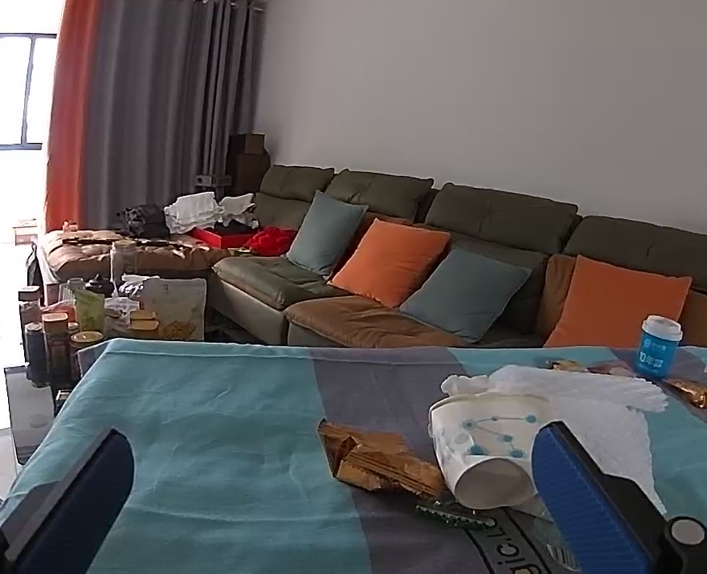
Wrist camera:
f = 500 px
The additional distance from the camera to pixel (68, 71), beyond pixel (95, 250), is 2 feet.
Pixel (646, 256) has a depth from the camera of 5 feet.
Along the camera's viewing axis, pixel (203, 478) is 1 foot out.
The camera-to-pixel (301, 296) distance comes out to 7 feet.
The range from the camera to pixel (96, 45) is 10 feet.
